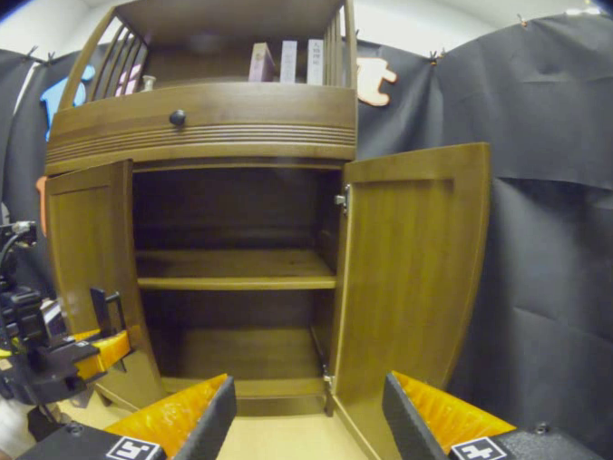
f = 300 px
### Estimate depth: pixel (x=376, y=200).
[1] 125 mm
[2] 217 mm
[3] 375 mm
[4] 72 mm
[3] 375 mm

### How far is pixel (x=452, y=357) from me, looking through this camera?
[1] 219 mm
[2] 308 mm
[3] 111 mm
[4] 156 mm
[1] 219 mm

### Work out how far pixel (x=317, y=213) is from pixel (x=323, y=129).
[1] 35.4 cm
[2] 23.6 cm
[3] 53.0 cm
[1] 35.4 cm

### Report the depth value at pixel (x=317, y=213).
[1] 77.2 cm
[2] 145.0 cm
[1] 77.2 cm

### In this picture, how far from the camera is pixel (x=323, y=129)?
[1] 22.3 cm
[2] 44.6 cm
[2] 44.6 cm

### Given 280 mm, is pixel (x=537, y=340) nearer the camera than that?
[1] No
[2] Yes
[1] No

